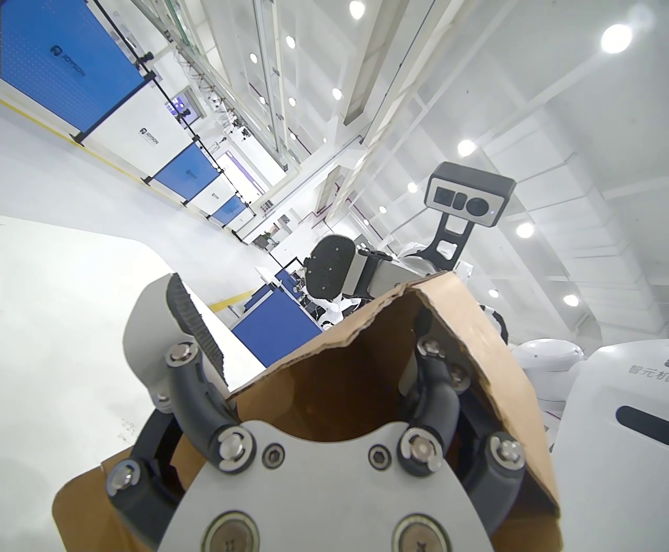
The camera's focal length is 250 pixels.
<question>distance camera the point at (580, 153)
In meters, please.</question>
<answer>2.71 m</answer>
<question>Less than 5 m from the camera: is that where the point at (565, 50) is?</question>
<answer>yes</answer>
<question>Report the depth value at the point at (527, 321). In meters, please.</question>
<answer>5.46 m</answer>
